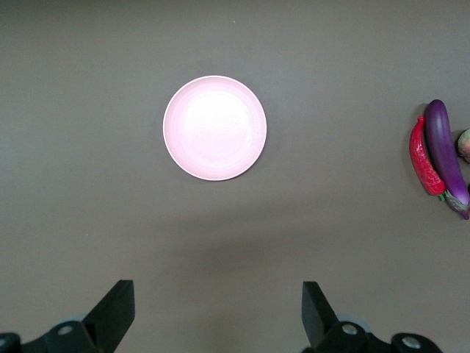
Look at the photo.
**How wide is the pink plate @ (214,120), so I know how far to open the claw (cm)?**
Somewhere near 19.6 cm.

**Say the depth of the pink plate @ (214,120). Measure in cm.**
The camera is 55.5 cm from the pink plate @ (214,120).

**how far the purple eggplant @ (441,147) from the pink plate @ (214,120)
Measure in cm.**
43.9 cm or so.

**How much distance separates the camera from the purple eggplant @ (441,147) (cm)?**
Approximately 54.1 cm.

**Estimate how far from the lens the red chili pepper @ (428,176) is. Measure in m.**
That's 0.557 m.

